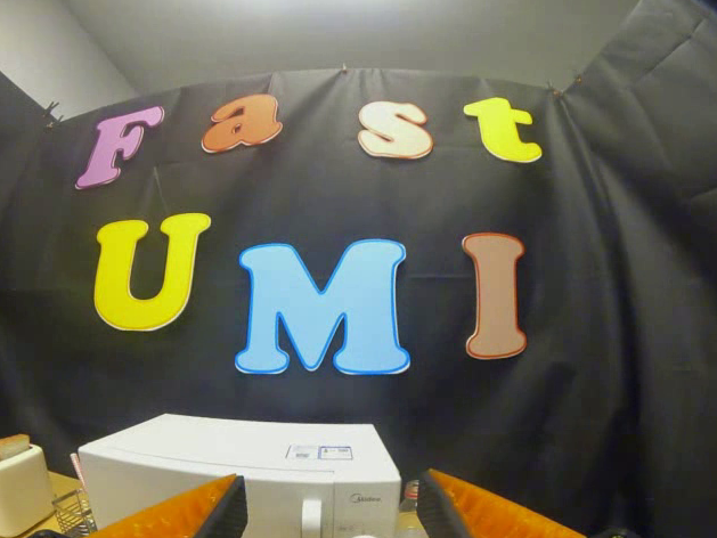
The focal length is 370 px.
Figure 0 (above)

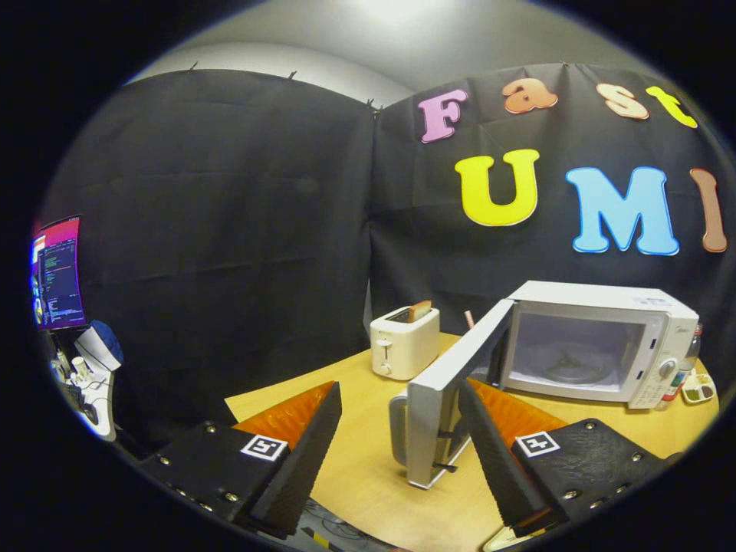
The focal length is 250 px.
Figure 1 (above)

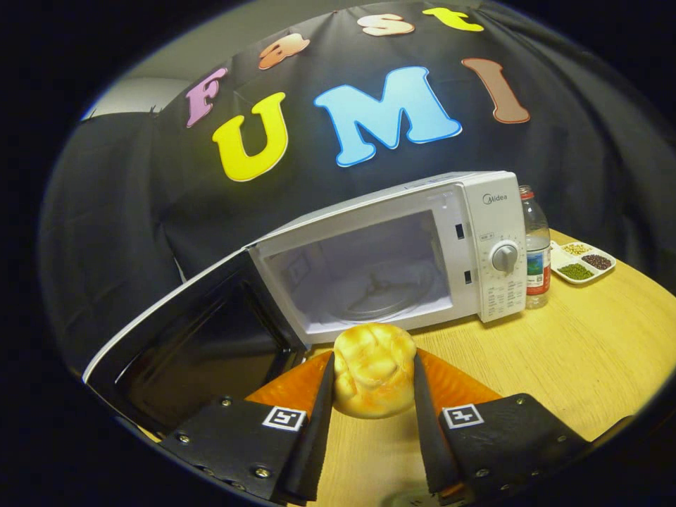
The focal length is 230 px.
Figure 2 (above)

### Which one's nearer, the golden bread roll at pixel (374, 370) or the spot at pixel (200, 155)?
the golden bread roll at pixel (374, 370)

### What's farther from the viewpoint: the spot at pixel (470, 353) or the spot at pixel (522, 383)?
the spot at pixel (470, 353)

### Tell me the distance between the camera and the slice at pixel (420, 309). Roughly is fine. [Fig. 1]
approximately 61 cm

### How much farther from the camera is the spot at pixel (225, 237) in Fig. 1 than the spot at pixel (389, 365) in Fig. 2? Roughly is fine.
64 cm

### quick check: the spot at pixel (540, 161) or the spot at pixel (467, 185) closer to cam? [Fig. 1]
the spot at pixel (540, 161)

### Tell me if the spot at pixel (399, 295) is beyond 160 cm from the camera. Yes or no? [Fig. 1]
no

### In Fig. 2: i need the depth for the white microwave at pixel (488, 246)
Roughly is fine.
approximately 24 cm

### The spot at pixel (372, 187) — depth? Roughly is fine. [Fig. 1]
approximately 113 cm

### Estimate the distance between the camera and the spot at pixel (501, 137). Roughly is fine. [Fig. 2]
approximately 42 cm

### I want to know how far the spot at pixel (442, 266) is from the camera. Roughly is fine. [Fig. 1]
approximately 91 cm

